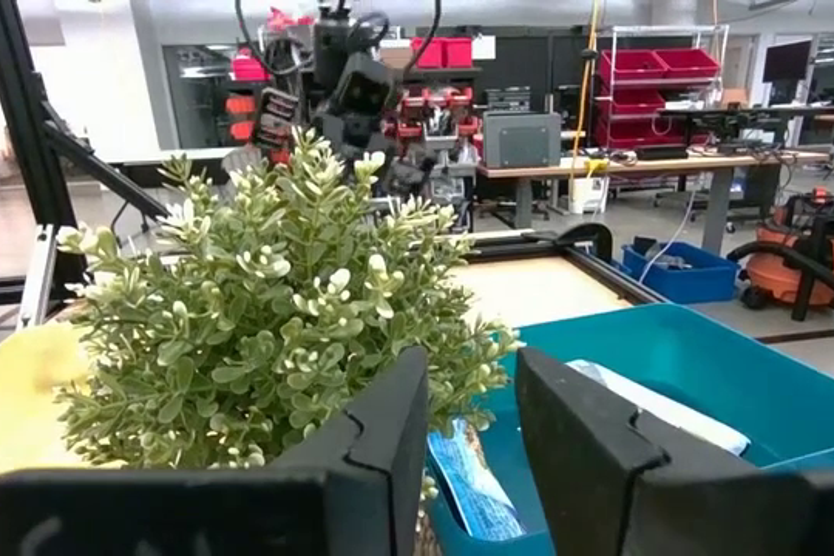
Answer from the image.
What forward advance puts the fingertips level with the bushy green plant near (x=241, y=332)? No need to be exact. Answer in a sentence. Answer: In the gripper's forward direction, the gap from the tips to the bushy green plant near (x=241, y=332) measures 6 cm.
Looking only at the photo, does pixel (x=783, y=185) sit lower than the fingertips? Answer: No.
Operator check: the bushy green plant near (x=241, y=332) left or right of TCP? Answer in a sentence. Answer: With the gripper as reference, the bushy green plant near (x=241, y=332) sits to the left.
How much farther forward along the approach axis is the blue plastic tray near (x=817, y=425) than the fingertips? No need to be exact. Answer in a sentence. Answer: The gripper's remaining advance to be level with the blue plastic tray near (x=817, y=425) is 16 cm.
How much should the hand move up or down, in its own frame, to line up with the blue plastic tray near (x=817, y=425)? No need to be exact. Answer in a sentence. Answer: For the arm to point straight at the blue plastic tray near (x=817, y=425), its up/down shift in the gripper's own frame is 14 cm down.
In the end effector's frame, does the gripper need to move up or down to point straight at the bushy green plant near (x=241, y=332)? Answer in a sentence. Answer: For pointing at the bushy green plant near (x=241, y=332), the required vertical shift in gripper coordinates is down.
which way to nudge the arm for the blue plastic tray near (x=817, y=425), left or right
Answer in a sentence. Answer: To bring the tool in line with the blue plastic tray near (x=817, y=425), nudge it right.
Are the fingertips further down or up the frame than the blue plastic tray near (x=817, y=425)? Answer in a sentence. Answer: The fingertips are further up in the frame.
